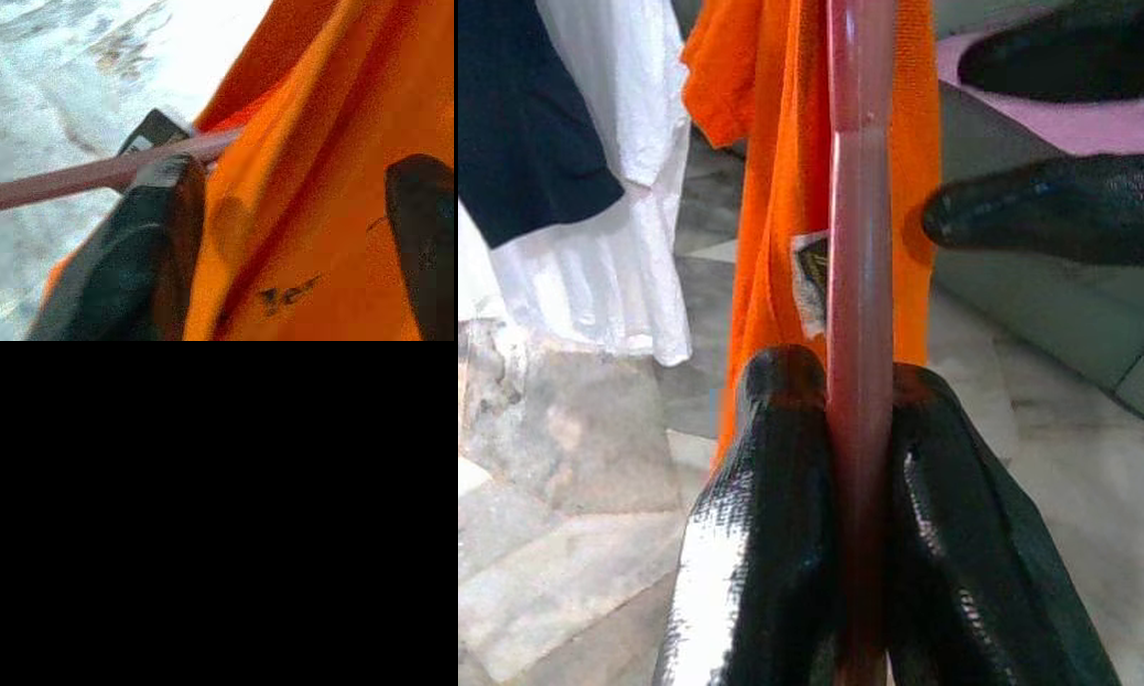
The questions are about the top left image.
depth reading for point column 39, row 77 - 40.0 inches.
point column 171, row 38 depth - 49.7 inches.
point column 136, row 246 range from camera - 2.6 inches.
